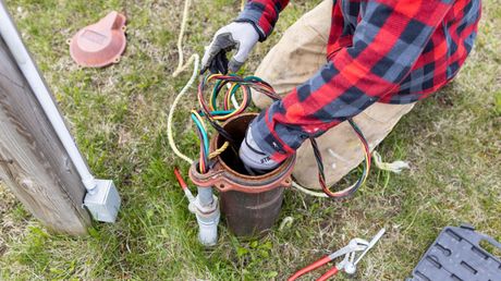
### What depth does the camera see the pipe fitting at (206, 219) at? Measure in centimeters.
approximately 164.0cm

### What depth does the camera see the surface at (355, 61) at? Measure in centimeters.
approximately 134.9cm

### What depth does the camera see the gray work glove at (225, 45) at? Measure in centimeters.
approximately 164.7cm

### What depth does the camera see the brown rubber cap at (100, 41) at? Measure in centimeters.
approximately 210.4cm

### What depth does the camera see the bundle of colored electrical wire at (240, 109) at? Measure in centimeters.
approximately 155.8cm

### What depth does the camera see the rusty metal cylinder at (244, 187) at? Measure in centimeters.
approximately 147.3cm

